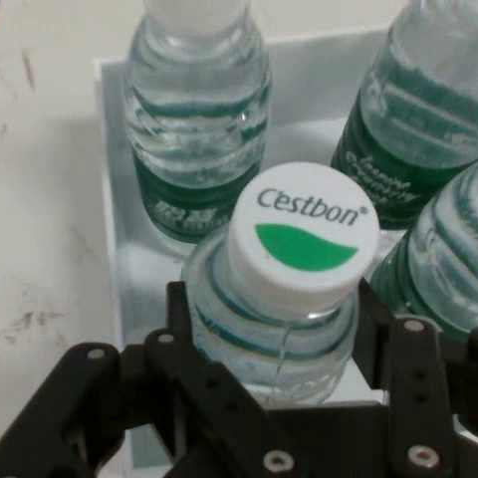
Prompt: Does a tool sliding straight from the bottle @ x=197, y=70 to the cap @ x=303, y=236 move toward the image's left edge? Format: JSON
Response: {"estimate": "no"}

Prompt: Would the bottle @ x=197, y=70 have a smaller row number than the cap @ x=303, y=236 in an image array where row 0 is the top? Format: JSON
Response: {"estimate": "yes"}

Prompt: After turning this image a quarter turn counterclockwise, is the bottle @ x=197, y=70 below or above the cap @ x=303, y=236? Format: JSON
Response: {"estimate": "below"}

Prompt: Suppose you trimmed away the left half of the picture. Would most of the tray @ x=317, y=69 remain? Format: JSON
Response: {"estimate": "yes"}

